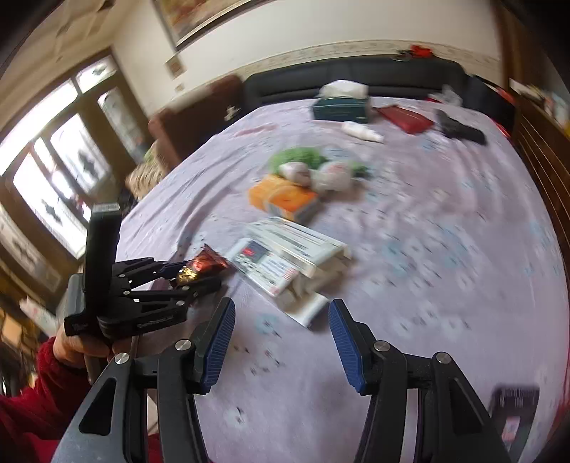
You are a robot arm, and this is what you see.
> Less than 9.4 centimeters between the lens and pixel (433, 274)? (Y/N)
N
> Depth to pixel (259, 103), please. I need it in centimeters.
Roughly 157.7 centimeters.
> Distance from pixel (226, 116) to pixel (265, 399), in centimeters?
It comes to 201.8 centimeters.
